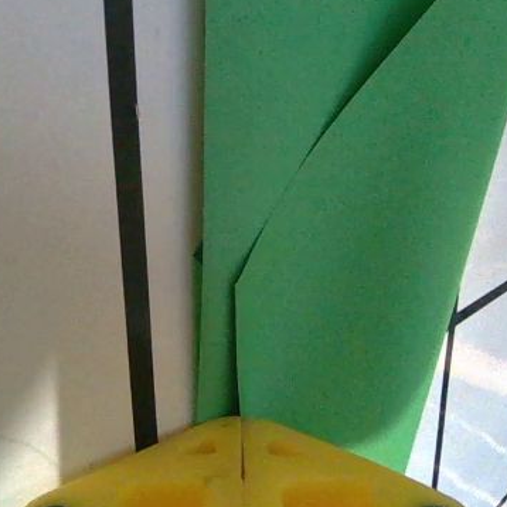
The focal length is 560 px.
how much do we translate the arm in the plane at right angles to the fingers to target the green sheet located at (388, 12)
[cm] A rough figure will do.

right by 3; up by 7

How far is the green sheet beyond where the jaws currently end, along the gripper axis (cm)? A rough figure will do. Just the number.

3

